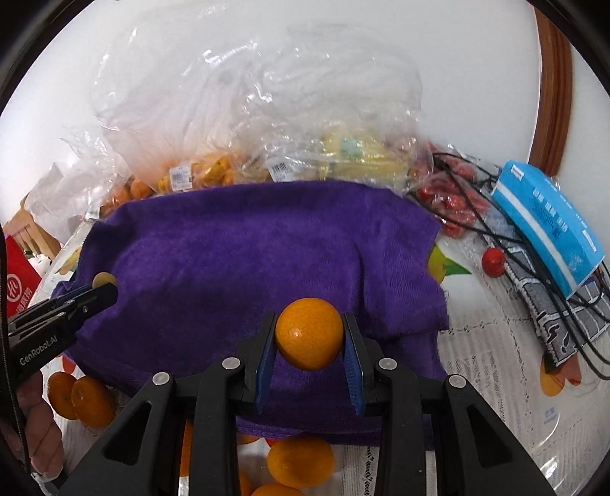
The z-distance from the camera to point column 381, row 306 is 0.137 m.
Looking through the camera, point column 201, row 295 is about 0.177 m away.
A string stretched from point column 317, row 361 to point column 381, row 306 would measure 0.061 m.
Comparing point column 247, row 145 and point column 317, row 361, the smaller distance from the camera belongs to point column 317, row 361.
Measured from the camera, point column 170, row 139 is 0.236 m away.
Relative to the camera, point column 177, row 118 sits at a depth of 0.207 m.
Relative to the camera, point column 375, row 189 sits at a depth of 0.208 m.
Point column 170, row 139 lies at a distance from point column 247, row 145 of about 0.113 m.
